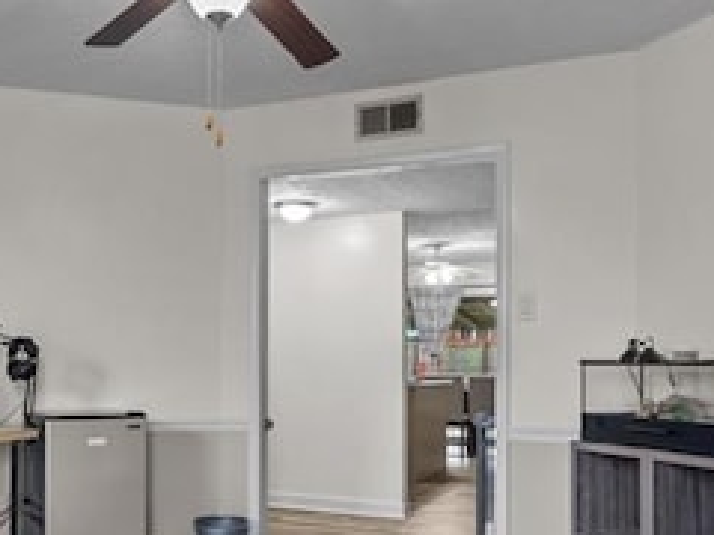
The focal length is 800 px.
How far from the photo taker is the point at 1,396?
156 inches

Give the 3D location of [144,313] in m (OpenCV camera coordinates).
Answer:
(-1.22, 0.27, 4.38)

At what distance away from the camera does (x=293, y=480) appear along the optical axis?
637 cm

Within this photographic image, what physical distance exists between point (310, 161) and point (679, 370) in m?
2.15

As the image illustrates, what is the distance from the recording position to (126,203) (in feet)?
14.5

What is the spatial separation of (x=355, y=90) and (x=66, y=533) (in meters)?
2.77

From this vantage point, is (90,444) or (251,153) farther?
(251,153)

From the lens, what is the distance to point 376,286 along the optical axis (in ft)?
21.2

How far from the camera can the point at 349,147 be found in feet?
14.9

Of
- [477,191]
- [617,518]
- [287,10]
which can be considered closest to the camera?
[287,10]

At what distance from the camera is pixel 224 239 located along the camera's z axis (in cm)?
464

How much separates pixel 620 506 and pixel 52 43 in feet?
10.9

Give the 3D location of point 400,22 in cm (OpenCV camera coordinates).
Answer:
(15, -103, 365)

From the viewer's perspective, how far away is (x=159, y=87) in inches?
169

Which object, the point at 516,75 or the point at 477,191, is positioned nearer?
the point at 516,75

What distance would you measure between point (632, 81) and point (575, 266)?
88cm

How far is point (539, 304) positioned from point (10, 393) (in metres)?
2.77

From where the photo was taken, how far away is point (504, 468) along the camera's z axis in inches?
160

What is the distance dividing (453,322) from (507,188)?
7360mm

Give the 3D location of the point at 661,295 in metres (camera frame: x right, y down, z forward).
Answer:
(1.34, 0.16, 3.88)

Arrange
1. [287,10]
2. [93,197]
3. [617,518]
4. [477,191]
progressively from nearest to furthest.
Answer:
[287,10], [617,518], [93,197], [477,191]

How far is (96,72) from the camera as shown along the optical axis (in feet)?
13.2

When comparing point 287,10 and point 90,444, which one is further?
point 90,444
